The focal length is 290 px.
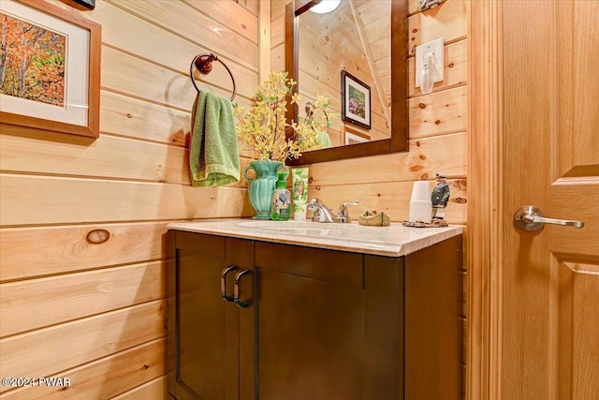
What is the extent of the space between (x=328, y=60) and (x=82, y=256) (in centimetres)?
121

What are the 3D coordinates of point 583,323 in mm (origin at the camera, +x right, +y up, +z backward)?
(754, -328, -766)

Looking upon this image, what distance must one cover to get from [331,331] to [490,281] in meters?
0.55

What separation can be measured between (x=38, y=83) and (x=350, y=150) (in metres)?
1.01

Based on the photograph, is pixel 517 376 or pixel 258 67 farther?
pixel 258 67

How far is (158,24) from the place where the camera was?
1083 mm

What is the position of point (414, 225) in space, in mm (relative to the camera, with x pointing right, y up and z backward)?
(346, -76, -870)

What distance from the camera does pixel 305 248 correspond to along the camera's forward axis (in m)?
0.63

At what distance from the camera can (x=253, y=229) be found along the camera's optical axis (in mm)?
875

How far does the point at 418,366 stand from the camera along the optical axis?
585 millimetres

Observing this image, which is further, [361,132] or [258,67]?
[258,67]

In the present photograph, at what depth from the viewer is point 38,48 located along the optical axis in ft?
2.66

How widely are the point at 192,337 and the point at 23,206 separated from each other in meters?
0.62

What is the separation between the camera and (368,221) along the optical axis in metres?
0.96

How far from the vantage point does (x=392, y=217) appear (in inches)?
40.8

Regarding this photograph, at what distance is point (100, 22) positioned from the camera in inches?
36.8

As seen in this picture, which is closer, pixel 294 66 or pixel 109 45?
pixel 109 45

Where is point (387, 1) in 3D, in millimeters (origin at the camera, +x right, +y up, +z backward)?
(329, 739, -1074)

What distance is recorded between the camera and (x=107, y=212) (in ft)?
3.10

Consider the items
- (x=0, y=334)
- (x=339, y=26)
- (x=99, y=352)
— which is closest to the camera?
(x=0, y=334)

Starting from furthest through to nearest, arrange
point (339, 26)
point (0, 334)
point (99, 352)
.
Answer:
point (339, 26) > point (99, 352) > point (0, 334)

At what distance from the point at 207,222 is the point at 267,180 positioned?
0.30m

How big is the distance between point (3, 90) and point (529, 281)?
153 cm
